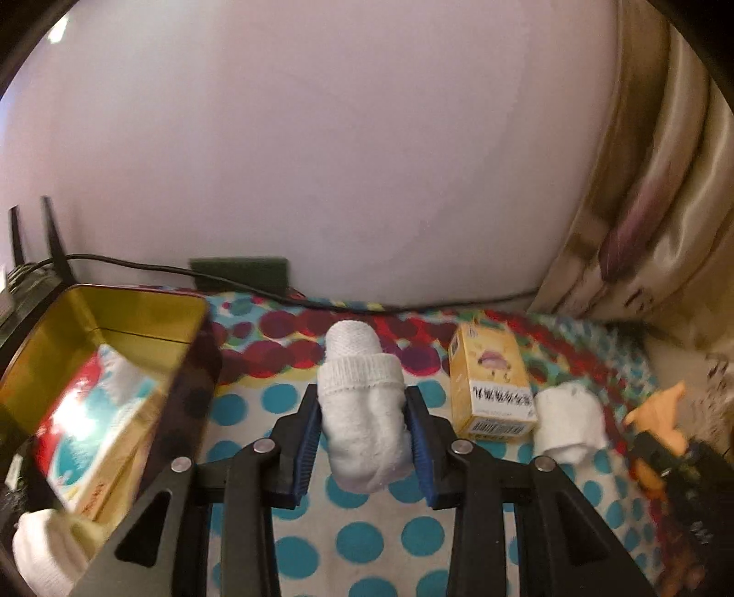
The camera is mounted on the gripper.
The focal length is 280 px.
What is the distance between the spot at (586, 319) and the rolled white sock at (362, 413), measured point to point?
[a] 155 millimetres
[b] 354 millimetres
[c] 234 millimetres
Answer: [b] 354 millimetres
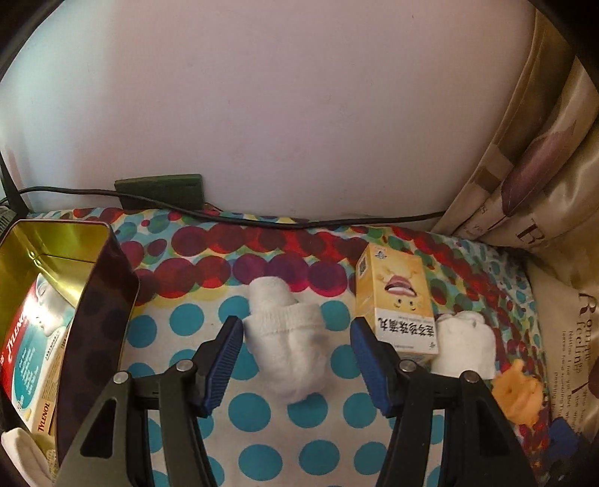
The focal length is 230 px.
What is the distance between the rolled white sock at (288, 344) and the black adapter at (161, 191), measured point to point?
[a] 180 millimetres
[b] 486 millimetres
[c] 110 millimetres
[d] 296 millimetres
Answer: [a] 180 millimetres
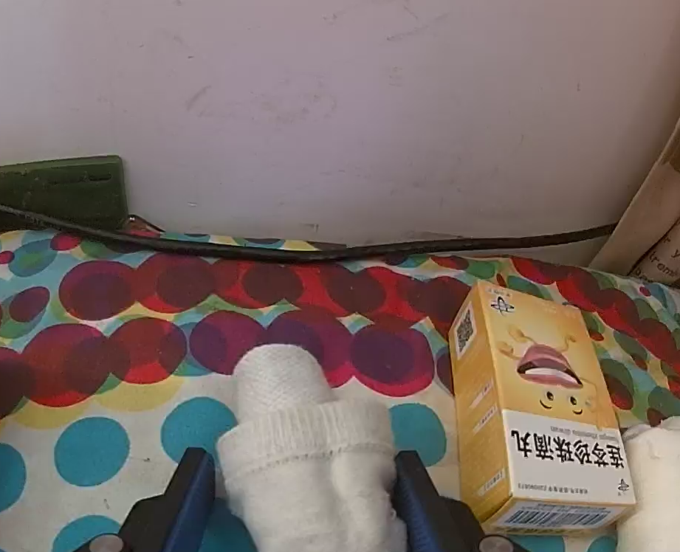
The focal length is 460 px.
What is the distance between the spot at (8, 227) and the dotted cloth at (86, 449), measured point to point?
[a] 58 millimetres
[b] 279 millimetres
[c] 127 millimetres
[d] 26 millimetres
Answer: [c] 127 millimetres
